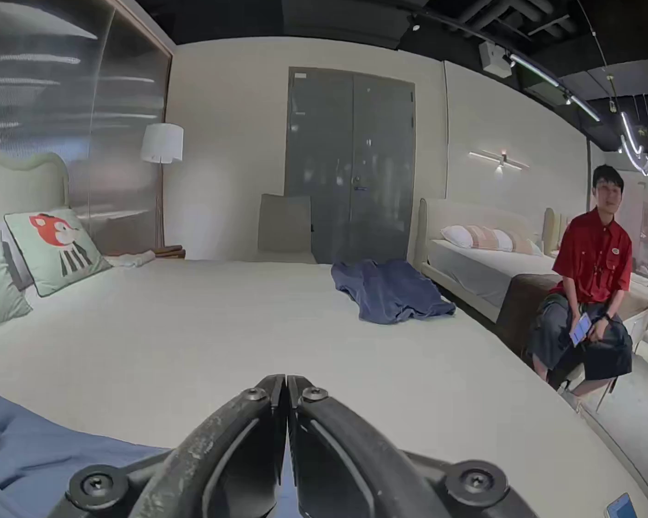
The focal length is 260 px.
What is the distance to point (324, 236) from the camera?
282.4 cm

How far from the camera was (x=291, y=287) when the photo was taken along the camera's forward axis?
89.4 cm

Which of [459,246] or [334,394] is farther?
[459,246]

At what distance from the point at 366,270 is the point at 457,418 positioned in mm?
746

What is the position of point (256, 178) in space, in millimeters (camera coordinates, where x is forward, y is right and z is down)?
(2575, -681, -845)

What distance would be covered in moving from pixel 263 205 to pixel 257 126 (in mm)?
1222

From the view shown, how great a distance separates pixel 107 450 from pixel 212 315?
1.476 ft

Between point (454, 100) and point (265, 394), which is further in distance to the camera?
point (454, 100)

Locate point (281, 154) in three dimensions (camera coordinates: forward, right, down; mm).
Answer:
(2566, -418, -1098)

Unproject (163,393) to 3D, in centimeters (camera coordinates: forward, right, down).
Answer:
(32.7, -25.2, 21.7)

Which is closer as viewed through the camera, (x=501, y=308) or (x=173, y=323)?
(x=173, y=323)

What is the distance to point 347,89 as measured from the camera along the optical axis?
2.498 m

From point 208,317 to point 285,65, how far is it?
2.865 m

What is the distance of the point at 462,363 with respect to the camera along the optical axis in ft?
1.621

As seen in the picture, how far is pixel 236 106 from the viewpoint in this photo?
7.807 ft

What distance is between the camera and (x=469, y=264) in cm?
198.7

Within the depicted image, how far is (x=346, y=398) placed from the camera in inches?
15.17

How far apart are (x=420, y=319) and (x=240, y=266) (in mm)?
763

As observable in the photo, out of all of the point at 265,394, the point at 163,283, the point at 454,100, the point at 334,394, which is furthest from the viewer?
the point at 454,100

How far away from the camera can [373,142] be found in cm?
266.7

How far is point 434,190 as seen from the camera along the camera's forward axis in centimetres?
286.7

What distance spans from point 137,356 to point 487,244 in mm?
2877

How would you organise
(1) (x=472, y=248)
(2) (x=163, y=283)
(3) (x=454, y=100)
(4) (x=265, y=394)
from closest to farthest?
(4) (x=265, y=394), (2) (x=163, y=283), (1) (x=472, y=248), (3) (x=454, y=100)
